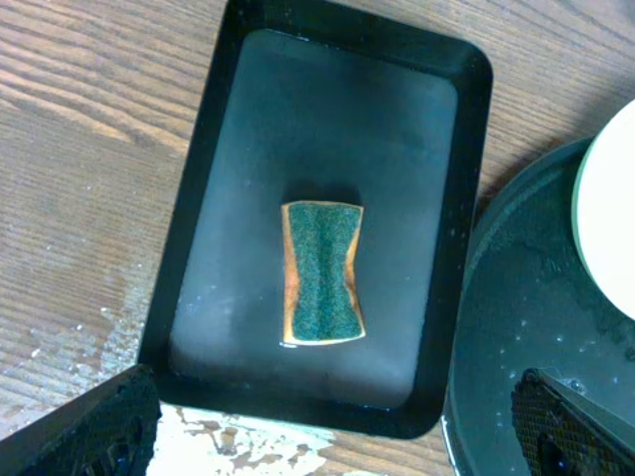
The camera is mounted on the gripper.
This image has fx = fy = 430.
1. Can you tell if the sponge at column 323, row 270 is more than 10 centimeters away from the camera?
[a] No
[b] Yes
b
2. From the camera, how far is the small rectangular tray at column 306, row 119?
[a] 310.9 centimeters
[b] 145.1 centimeters
[c] 67.7 centimeters
[d] 31.6 centimeters
d
3. Give the depth of the spot at pixel column 282, row 351 relative to the camera.
[a] 29.4 centimeters
[b] 64.4 centimeters
a
4. Estimate the camera's range to the spot at pixel column 21, row 381.
[a] 27.5 centimeters
[b] 19.5 centimeters
a
